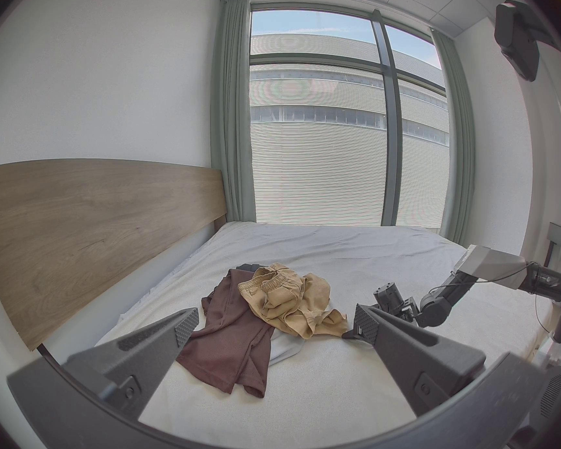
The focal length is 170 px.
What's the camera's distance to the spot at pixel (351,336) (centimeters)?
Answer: 37.2 cm
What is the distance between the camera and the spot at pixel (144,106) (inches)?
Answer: 20.1 in
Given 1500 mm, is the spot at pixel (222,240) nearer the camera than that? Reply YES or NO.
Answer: YES
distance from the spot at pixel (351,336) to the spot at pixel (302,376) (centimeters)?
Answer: 16.5 cm
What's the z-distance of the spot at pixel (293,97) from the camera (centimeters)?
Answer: 134.3 cm
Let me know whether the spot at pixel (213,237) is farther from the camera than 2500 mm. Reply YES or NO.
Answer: NO
